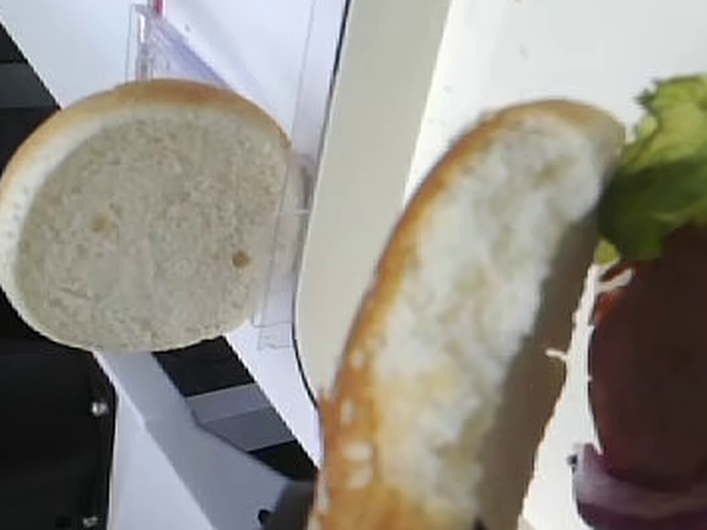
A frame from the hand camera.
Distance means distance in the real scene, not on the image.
The vector from the point at (155, 427) to the point at (414, 2) has a length of 10 inches.
Behind the point at (700, 151), at a greater camera distance, sits the point at (414, 2), by 4 inches.
The distance between the lens and the point at (245, 259) is 12 inches.
Of the point at (648, 2) and the point at (140, 421), the one with the larger depth is the point at (140, 421).
From the lens, the point at (114, 396) is about 17 inches away.
From the viewpoint of this photo, the point at (155, 427) is 17 inches away.
From the point at (245, 259) to the point at (114, 396) it is 6 inches.
